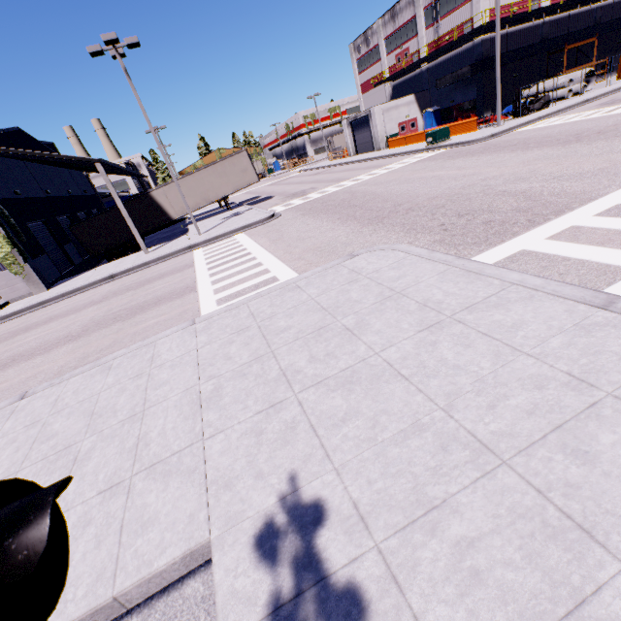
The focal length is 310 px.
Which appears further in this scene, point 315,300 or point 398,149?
point 398,149

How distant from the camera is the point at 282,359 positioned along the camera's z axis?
4.85 metres

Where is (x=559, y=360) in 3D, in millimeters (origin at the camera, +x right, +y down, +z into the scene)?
(2665, 535, 3324)

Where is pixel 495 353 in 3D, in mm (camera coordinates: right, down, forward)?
(2187, 511, 3674)

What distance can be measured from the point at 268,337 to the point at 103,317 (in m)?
8.15

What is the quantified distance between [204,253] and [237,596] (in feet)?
48.7

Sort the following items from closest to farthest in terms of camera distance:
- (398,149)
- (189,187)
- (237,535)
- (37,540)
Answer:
(37,540), (237,535), (189,187), (398,149)

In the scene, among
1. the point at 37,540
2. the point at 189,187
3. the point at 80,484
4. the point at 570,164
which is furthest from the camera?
the point at 189,187

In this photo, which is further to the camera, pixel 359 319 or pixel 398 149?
pixel 398 149

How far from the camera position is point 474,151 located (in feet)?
61.8

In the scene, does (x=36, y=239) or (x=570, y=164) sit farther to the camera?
(x=36, y=239)

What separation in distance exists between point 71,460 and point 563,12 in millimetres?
53105

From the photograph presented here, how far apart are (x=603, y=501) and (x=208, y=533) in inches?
122

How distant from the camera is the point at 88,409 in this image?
519 centimetres

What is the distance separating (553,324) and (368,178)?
2102 centimetres

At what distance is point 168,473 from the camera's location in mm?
3512

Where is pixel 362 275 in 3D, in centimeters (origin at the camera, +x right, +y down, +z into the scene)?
(114, -78, 682)

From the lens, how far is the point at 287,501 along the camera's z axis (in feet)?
9.29

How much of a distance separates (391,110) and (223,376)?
4340cm

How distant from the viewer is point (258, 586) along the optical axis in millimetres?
2320

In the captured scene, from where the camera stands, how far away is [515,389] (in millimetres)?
3164

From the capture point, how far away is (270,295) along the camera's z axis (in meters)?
7.34

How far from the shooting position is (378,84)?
42.1 m
